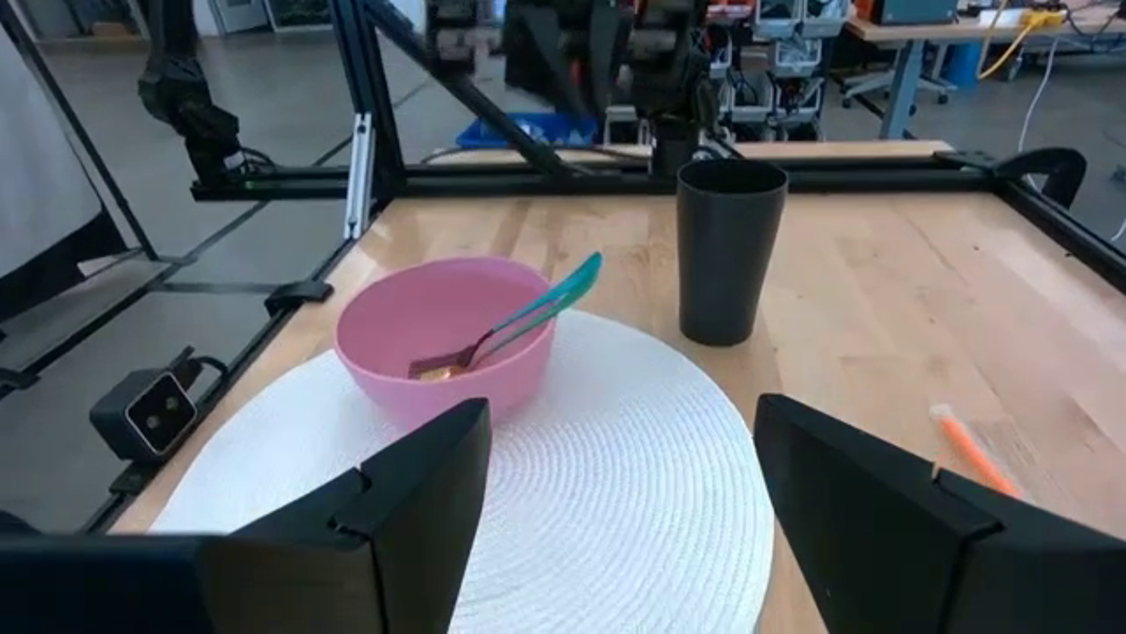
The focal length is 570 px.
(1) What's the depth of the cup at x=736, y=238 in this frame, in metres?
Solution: 0.394 m
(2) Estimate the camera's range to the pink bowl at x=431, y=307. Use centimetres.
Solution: 43.0 cm
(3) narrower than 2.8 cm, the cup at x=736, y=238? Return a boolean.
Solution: false
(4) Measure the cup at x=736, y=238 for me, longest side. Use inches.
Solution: 5.5 in
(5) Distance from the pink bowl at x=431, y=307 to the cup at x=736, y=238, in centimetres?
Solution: 22.7 cm
